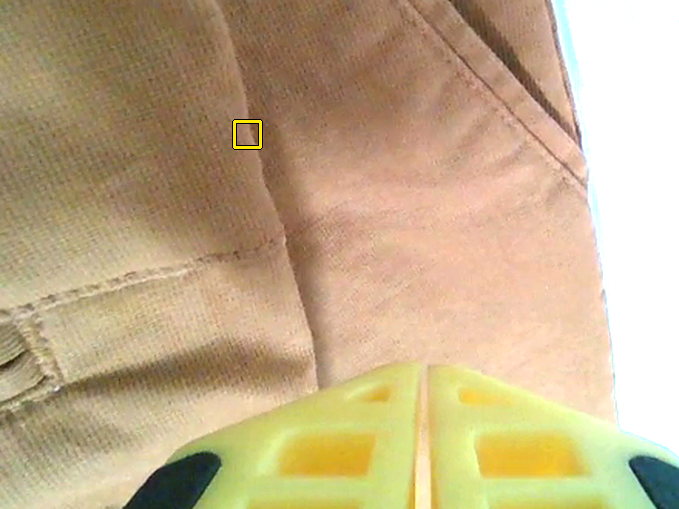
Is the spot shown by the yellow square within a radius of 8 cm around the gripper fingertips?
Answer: Yes.
